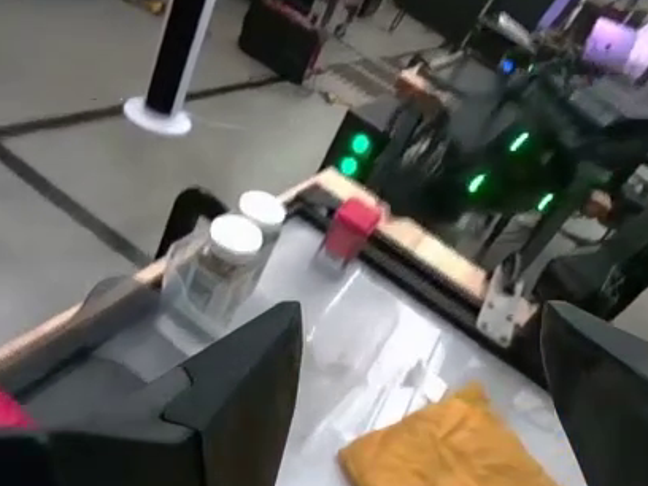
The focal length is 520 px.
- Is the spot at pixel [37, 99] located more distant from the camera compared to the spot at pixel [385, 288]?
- Yes.
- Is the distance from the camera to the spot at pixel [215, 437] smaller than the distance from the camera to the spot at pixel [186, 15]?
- Yes.
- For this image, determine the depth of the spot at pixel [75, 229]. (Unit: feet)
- The spot at pixel [75, 229] sits about 5.6 feet away.
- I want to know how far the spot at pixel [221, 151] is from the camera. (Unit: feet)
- Approximately 8.1 feet.
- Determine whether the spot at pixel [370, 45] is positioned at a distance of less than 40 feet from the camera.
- Yes.
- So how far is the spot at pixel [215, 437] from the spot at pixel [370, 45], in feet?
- It comes to 17.9 feet.
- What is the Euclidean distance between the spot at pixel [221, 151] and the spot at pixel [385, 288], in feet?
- Approximately 6.4 feet.
